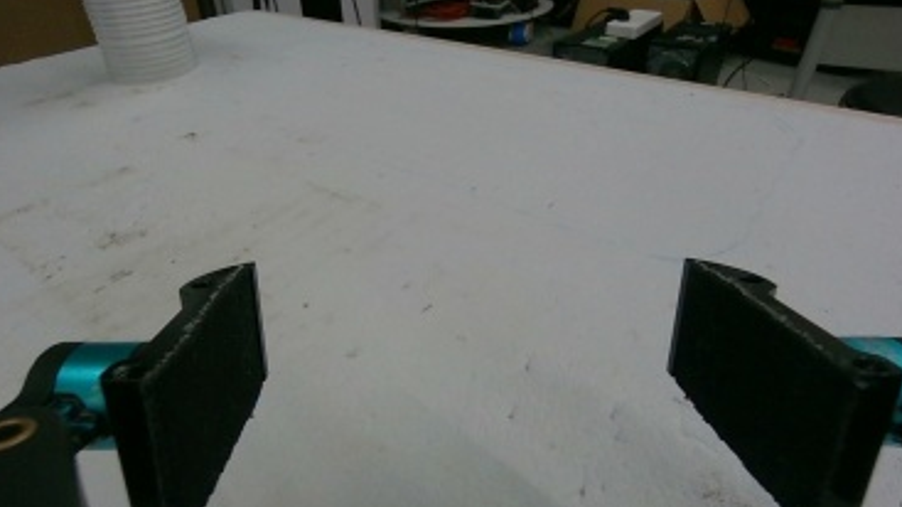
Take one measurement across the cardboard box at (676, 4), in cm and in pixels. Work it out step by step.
Actual size ≈ 64.4 cm
Opposite edges: (581, 4), (743, 4)
Size in pixels = 743 − 581 = 162 px
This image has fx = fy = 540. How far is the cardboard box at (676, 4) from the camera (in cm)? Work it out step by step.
Depth = focal length × actual size / size in pixels = 540 × 64.4 / 162 = 214.7 cm
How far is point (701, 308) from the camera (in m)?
0.092
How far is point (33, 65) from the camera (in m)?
0.491
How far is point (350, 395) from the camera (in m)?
0.163
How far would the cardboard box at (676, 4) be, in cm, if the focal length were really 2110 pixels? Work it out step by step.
Depth = focal length × actual size / size in pixels = 2110 × 64.4 / 162 = 838.8 cm
